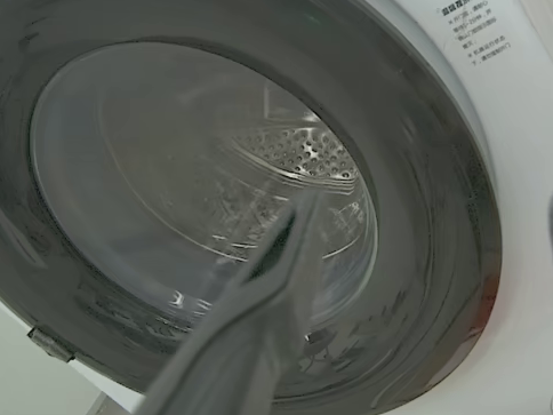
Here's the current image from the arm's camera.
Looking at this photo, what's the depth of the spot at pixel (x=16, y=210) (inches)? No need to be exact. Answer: 23 inches
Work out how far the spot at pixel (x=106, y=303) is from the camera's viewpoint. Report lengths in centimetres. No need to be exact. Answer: 63 centimetres
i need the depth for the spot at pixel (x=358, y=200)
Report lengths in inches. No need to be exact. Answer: 19 inches
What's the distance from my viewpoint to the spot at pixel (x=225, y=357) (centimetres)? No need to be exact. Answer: 8 centimetres
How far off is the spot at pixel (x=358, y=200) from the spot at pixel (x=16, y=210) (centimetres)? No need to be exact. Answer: 31 centimetres
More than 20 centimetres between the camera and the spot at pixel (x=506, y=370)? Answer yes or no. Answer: yes
